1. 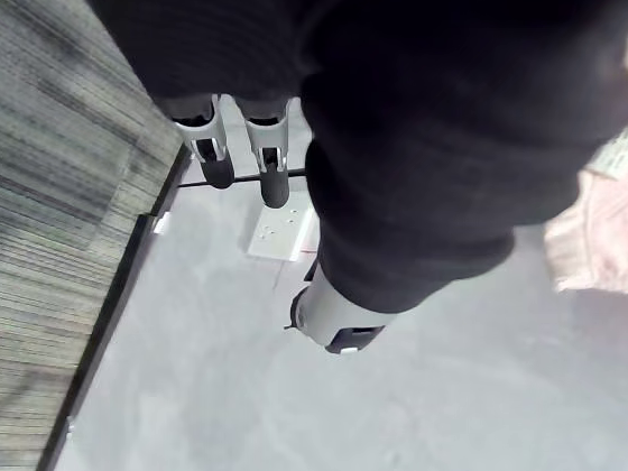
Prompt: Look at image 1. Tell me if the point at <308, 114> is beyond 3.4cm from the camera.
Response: yes

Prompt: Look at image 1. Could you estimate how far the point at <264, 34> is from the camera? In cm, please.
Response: 6.5cm

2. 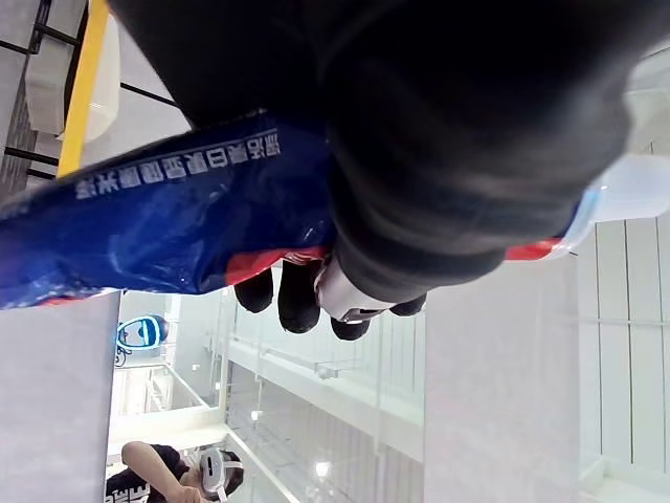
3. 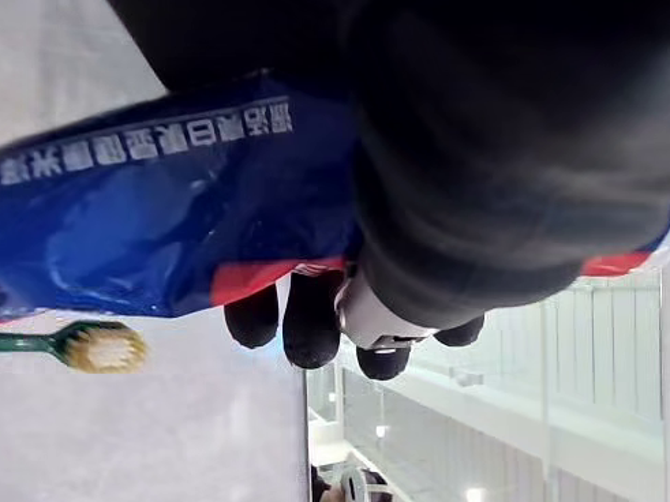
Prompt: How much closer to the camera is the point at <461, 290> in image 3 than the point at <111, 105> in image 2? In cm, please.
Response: 23.0cm

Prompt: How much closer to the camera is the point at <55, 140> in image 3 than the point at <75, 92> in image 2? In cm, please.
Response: 15.6cm

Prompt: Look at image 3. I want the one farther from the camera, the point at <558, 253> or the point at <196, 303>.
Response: the point at <196, 303>

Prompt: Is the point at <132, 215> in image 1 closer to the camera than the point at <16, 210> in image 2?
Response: no

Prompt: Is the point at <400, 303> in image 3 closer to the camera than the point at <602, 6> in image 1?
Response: no

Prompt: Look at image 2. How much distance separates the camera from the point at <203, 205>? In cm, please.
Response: 7.1cm

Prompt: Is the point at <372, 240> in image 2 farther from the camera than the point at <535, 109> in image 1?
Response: yes

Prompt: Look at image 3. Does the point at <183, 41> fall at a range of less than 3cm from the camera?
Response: no

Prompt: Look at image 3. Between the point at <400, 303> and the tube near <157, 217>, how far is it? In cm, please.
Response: 5.1cm

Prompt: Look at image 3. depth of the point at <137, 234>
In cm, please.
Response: 8.1cm

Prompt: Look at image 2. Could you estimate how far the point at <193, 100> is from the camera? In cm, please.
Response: 6.6cm

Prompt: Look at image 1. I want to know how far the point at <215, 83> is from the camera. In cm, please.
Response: 8.3cm

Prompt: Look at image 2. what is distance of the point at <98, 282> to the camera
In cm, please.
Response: 7.0cm

